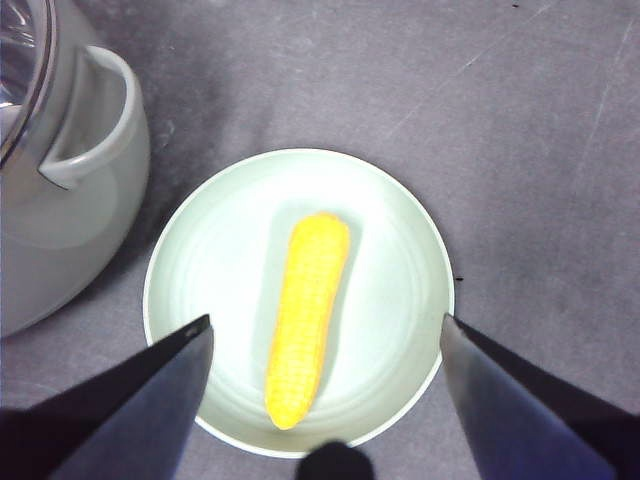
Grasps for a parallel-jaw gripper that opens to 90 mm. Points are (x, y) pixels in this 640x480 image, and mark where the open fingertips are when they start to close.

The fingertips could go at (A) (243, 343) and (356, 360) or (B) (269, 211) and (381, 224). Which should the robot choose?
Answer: A

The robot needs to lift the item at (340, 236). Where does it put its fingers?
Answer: [[265, 310], [345, 326]]

